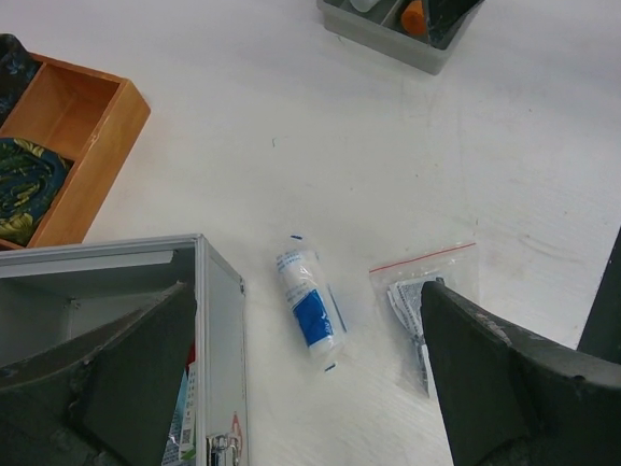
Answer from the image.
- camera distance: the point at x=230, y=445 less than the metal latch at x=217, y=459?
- no
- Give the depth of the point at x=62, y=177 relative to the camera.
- about 34.5cm
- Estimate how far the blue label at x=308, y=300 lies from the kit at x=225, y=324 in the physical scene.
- about 6.8cm
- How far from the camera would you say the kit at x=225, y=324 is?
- about 28.1cm
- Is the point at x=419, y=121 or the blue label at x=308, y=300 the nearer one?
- the blue label at x=308, y=300
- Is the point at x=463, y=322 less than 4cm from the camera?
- no
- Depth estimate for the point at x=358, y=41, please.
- about 42.9cm
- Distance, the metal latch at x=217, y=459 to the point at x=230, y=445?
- about 3.6cm
